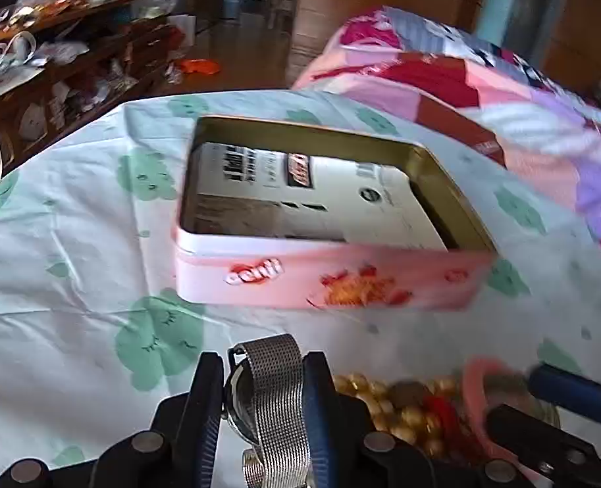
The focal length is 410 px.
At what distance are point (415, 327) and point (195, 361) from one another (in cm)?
13.1

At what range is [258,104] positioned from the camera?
0.42m

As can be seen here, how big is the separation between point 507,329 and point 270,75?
250.9 cm

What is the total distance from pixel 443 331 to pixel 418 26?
5.171 ft

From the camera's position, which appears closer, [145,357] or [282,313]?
[145,357]

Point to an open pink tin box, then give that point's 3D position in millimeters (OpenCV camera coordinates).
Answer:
(321, 215), at (16, -21, 302)

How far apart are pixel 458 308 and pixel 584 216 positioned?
1.944 feet

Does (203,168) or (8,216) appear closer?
(8,216)

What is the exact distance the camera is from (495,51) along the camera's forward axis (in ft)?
5.21

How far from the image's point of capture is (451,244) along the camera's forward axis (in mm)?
291

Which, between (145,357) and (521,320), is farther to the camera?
(521,320)

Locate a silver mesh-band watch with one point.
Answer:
[275,419]

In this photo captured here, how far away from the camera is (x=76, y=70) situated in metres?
1.20

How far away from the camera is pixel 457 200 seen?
0.28 metres

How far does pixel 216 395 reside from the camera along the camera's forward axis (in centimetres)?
10.1

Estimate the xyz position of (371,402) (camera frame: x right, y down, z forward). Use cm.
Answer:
(3.4, 7.3, 17.7)

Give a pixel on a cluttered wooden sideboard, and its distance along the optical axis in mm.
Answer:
(45, 70), 1003 mm

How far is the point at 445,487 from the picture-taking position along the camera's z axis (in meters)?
0.07

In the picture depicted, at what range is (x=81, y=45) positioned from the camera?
3.830 feet

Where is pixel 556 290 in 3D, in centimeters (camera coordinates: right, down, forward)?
(21.8, 3.6, 29.3)
